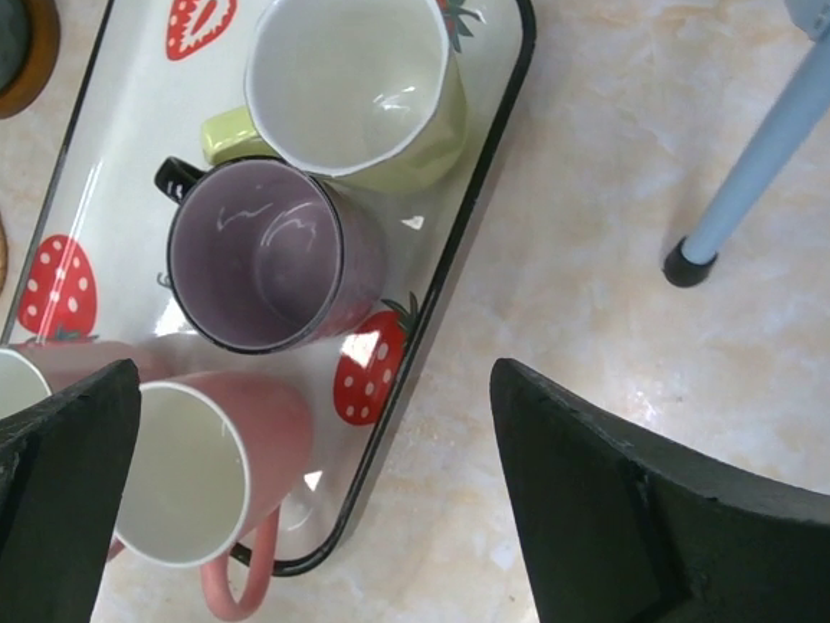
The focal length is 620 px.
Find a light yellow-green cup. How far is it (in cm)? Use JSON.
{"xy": [354, 110], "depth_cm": 33.3}
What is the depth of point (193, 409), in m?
0.28
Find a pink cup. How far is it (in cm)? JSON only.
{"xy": [226, 426], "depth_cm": 28.2}
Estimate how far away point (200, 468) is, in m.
0.29
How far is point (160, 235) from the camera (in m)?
0.40
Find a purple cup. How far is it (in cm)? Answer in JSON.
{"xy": [278, 248], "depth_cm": 35.9}
